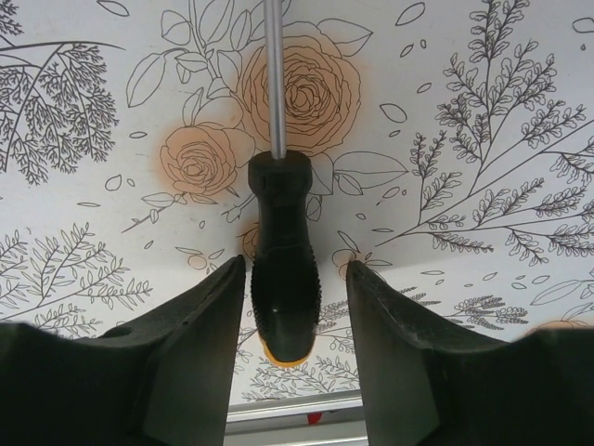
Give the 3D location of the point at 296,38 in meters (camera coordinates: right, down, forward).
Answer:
(-0.001, -0.054, 0.107)

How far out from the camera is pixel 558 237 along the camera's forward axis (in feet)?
0.456

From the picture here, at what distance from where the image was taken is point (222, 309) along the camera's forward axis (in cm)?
10.6

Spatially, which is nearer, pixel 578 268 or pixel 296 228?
pixel 296 228

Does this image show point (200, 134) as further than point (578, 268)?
No

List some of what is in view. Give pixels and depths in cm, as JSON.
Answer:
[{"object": "floral table cover", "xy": [483, 111], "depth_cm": 11.6}, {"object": "screwdriver", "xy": [283, 233], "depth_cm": 12.3}]

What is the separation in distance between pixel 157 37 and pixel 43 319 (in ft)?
0.464

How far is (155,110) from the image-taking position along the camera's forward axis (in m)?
0.118

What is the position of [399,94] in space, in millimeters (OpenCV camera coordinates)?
(31, -40, 114)

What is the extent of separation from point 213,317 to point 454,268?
0.100 m

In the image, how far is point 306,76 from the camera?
11.2 cm

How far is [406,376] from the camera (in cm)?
6.7

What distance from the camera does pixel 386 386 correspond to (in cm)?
8.2

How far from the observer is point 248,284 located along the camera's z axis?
0.508 feet

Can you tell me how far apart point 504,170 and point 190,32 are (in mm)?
111

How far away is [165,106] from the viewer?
118mm

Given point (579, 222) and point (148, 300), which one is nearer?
point (579, 222)

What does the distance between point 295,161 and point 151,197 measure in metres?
0.058
